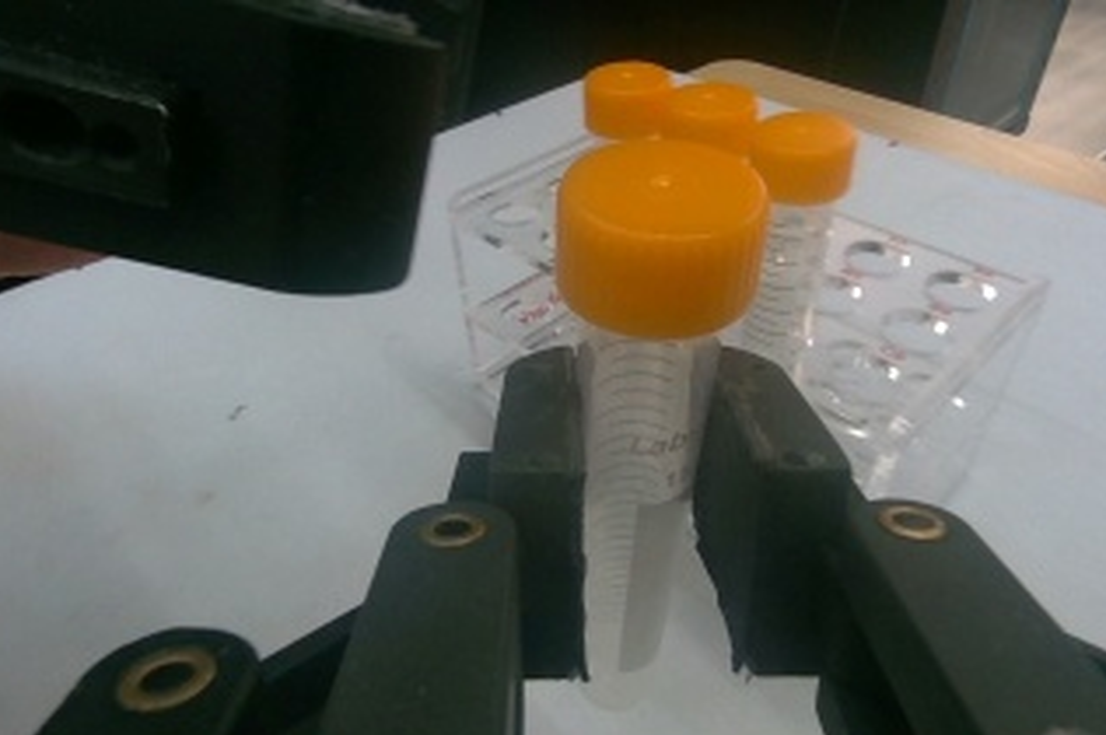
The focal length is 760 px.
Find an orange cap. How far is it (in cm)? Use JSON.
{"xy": [663, 204], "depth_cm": 6.5}
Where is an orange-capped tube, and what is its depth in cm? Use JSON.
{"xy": [628, 85], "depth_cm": 17.2}
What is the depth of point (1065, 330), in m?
0.295
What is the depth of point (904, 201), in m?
0.375
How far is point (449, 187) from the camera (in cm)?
40.5
